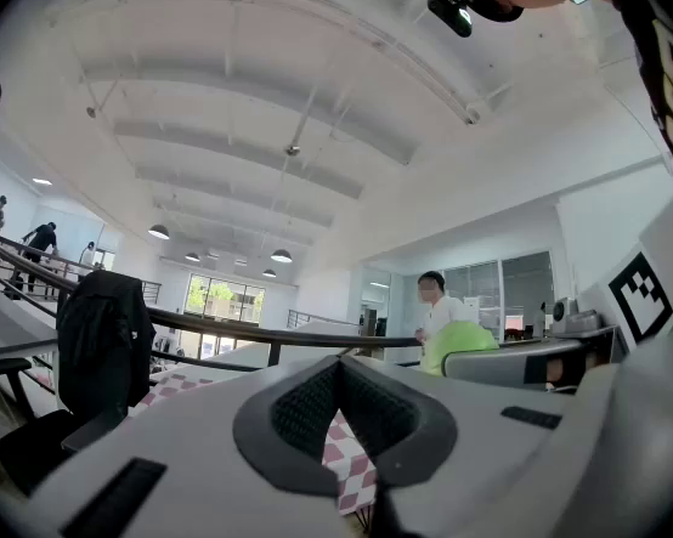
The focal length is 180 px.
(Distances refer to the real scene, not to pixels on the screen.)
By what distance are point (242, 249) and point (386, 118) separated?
5.878 meters

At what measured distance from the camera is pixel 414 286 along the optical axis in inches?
184.29

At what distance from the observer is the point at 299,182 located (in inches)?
145.54

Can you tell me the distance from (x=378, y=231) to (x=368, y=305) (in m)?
2.286

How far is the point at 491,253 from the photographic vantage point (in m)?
2.828

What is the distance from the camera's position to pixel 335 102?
1.958 metres

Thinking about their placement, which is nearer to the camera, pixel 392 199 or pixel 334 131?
pixel 334 131

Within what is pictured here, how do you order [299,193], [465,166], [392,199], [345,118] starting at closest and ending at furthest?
1. [465,166]
2. [345,118]
3. [392,199]
4. [299,193]

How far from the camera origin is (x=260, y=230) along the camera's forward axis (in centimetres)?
542.4

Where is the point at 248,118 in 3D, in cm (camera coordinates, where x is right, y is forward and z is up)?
(-141.3, 227.7, 240.7)

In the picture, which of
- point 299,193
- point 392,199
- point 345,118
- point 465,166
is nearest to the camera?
point 465,166

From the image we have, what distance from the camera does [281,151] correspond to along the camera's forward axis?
9.956 feet

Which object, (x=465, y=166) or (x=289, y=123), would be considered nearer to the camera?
(x=465, y=166)

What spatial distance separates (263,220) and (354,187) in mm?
2870

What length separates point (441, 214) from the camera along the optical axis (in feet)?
6.566

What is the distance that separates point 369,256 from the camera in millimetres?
3328

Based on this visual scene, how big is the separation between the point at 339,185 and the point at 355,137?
1488 mm

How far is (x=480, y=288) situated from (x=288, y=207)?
191.50 inches

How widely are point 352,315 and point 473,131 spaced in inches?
153.48

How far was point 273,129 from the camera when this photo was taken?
2531 millimetres

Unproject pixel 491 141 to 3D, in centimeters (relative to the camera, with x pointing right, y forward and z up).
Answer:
(171.5, 141.4, 142.1)

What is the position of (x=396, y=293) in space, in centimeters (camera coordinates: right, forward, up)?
(166.5, 491.4, -67.7)

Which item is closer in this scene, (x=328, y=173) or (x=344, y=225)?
(x=328, y=173)
